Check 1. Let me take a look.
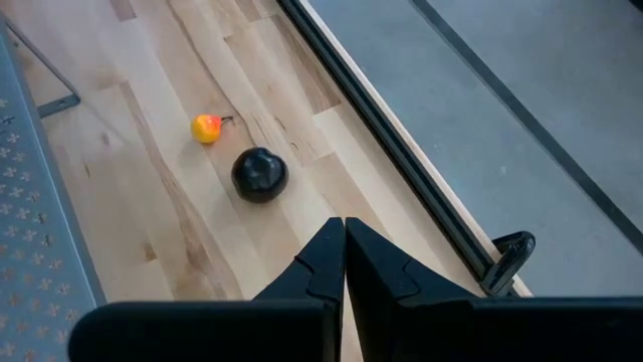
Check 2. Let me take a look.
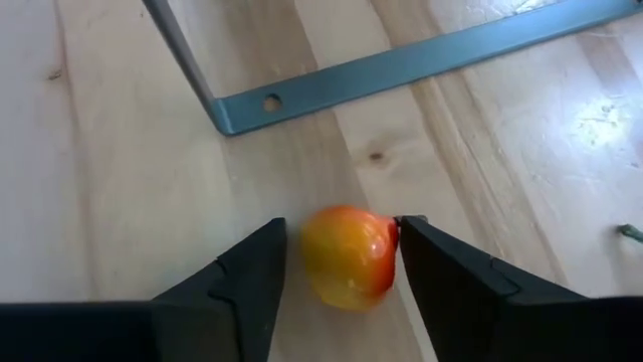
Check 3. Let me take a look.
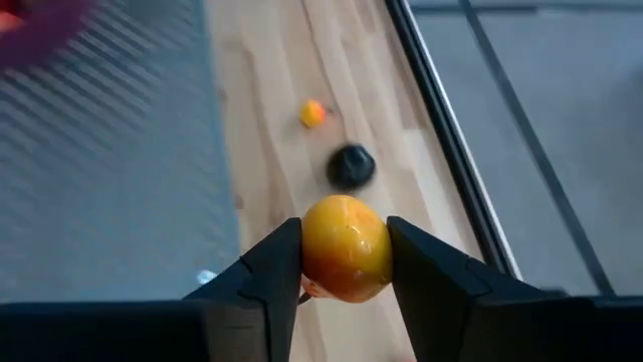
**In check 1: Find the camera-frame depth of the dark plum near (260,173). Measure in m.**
That's 0.324 meters.

